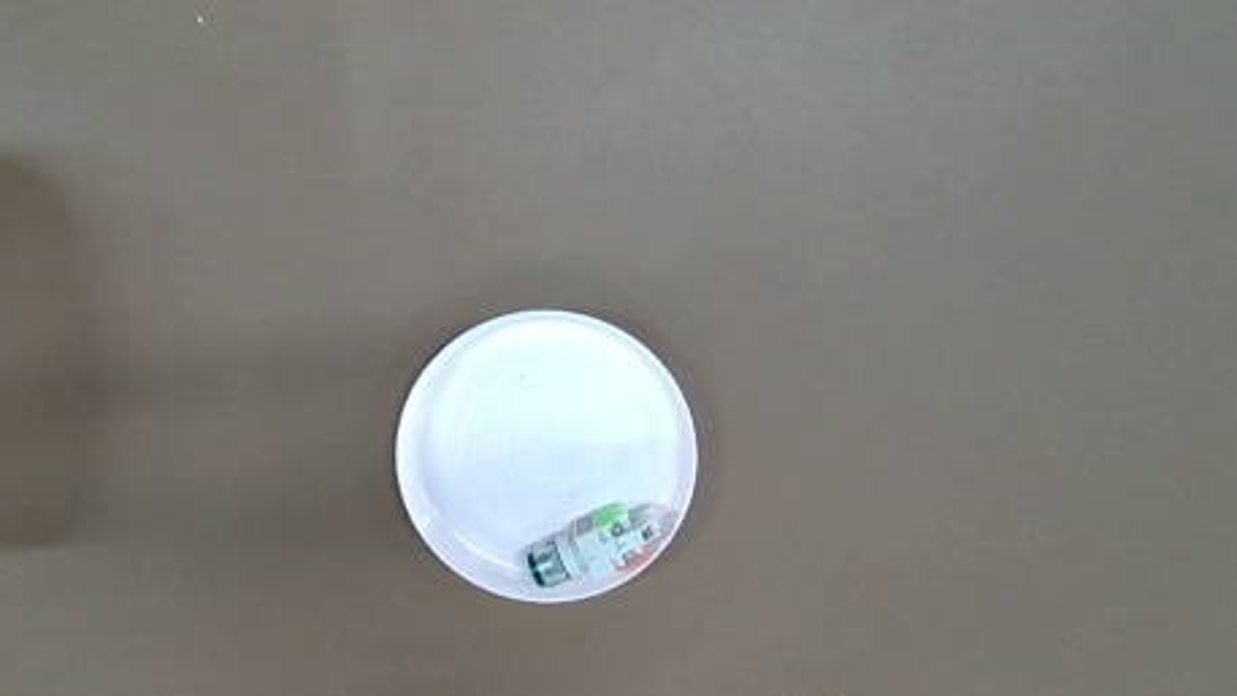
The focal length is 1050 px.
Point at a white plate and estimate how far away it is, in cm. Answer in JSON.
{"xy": [545, 415], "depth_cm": 65.4}
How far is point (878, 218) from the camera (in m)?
0.628
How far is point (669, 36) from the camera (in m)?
0.616
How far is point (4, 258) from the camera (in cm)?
65.3
